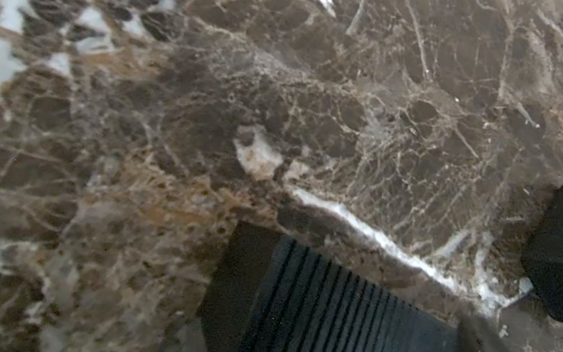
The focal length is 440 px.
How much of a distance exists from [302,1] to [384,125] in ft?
0.170

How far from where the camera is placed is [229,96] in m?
0.133

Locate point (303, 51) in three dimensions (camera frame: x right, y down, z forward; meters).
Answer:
(0.007, -0.039, 0.145)

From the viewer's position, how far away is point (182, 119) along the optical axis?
0.418ft

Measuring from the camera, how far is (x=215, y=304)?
123mm

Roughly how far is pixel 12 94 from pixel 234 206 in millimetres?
61

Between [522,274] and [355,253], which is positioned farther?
[522,274]

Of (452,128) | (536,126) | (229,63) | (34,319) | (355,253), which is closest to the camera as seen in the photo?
(34,319)

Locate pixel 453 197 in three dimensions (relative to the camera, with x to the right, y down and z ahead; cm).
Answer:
(7.0, 0.8, 17.8)

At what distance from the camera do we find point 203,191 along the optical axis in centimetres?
13.0

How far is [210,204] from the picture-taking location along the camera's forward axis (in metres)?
0.131

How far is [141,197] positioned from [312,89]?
0.200 feet

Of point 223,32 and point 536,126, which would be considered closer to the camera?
point 223,32

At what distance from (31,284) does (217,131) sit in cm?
5.4

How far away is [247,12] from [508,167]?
0.448 ft

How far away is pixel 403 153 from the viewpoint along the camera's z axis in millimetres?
165

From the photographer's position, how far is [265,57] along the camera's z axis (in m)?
0.139

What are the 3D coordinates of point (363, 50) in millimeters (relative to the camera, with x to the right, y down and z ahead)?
(30, -43, 157)

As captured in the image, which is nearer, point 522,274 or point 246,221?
point 246,221

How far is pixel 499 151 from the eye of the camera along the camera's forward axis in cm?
19.3

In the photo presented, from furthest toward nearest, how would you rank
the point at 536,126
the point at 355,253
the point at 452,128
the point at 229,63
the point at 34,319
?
the point at 536,126 > the point at 452,128 > the point at 355,253 > the point at 229,63 > the point at 34,319

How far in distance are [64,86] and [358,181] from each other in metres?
0.093

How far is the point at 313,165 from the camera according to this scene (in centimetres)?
14.7
